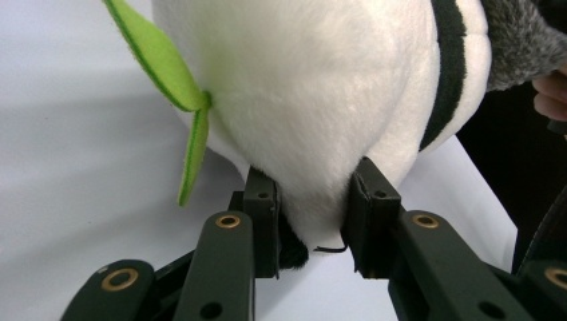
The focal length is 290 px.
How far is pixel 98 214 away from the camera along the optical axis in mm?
114

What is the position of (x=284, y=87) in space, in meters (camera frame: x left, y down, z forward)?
(0.000, -0.020, 0.078)

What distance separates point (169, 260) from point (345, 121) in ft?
0.313

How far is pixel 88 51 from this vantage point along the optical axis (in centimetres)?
14.1

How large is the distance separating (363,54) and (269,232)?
0.054 metres

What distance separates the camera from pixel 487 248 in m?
0.357

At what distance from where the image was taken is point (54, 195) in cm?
10.8

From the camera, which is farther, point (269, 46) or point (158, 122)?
point (158, 122)

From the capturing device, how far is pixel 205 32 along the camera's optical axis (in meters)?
0.080

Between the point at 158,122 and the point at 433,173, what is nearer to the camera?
the point at 158,122

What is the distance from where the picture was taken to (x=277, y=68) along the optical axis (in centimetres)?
7.7

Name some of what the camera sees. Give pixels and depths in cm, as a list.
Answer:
- toy panda (321, 100): 7.8 cm
- green felt leaf (165, 74): 6.5 cm

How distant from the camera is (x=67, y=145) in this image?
0.387ft

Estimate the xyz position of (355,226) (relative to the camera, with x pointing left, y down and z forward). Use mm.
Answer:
(-21, 19, 85)

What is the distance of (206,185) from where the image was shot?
15.1cm

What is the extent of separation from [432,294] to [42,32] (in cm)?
17.8

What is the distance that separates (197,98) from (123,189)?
0.070m

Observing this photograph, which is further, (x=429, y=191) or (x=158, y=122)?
(x=429, y=191)
